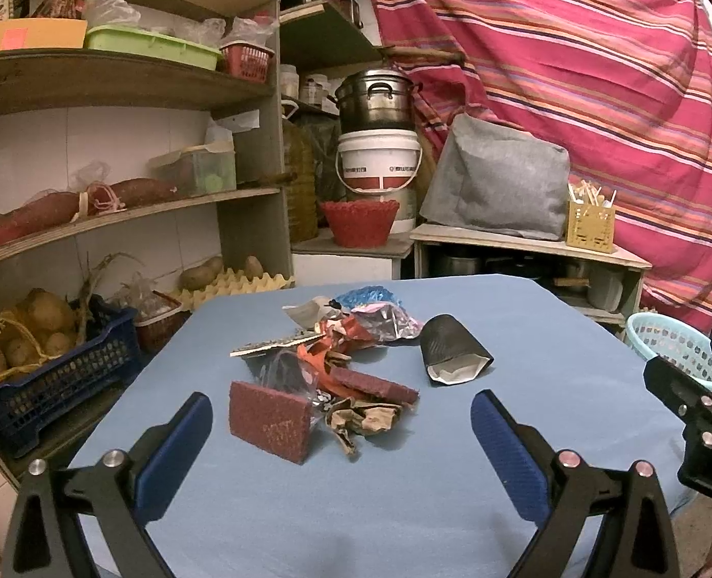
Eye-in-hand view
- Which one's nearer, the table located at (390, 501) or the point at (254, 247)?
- the table located at (390, 501)
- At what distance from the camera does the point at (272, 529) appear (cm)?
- 17.1 cm
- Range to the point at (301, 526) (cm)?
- 17.6 cm
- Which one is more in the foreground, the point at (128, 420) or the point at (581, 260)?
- the point at (128, 420)
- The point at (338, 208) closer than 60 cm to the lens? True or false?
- false
